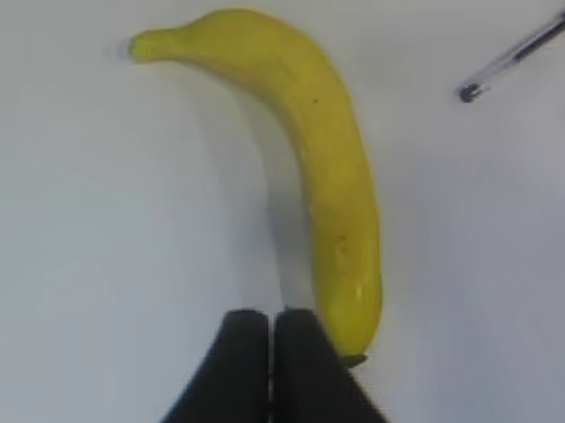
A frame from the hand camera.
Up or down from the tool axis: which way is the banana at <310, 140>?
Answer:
Move the gripper down.
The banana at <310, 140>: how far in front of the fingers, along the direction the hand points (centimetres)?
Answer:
That'd be 26 cm.
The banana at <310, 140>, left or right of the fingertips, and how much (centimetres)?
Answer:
From here, 2 cm right.
